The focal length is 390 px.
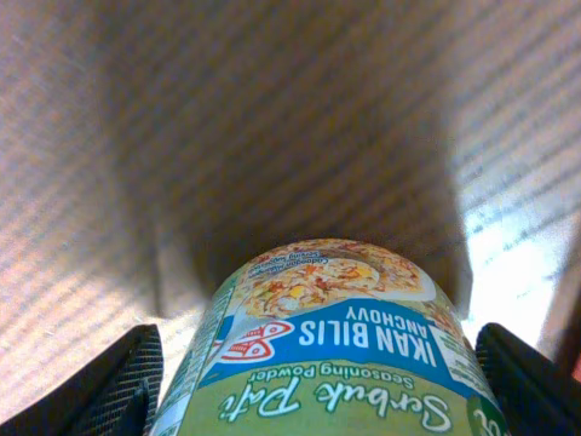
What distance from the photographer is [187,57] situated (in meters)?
0.084

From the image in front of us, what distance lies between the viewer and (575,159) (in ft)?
0.269

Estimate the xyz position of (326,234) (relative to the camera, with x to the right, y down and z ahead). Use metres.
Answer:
(0.009, 0.004, 0.097)

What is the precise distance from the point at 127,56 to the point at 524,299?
0.111 metres

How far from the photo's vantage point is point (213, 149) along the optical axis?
0.091 m

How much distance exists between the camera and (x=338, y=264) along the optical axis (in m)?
0.085

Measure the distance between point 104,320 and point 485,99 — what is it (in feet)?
0.374

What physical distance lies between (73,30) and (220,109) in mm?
33

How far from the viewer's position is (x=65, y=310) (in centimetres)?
11.6

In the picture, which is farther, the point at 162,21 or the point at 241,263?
the point at 241,263

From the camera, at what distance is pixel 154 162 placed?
0.095m

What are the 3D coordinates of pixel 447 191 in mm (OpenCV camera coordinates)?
(37, -6, 89)

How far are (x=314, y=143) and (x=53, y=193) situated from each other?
0.065 metres

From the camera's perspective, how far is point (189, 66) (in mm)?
85

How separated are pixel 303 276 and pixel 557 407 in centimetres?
4.9

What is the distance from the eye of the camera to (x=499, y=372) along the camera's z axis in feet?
0.245

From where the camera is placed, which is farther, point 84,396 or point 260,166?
point 260,166

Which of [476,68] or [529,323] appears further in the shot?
[529,323]

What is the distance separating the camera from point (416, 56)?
78mm

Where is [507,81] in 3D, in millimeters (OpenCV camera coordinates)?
(45, -28, 78)

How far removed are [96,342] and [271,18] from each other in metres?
0.101
